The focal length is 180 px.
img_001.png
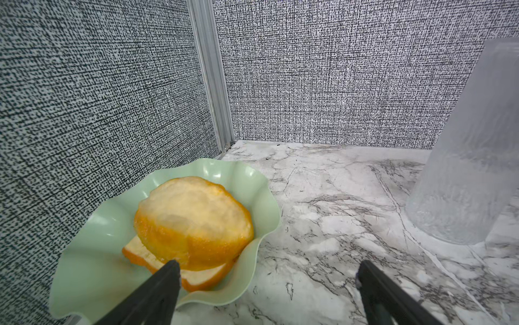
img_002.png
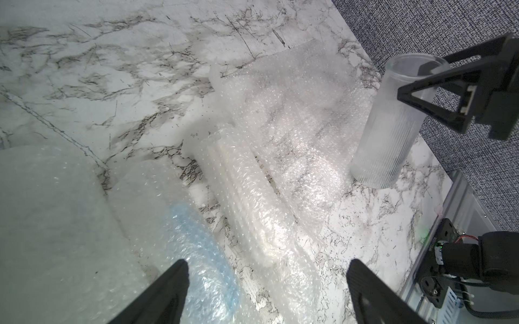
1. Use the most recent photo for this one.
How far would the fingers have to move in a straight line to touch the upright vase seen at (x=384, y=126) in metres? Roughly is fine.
0.25 m
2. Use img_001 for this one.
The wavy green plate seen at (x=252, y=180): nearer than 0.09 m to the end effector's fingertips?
no
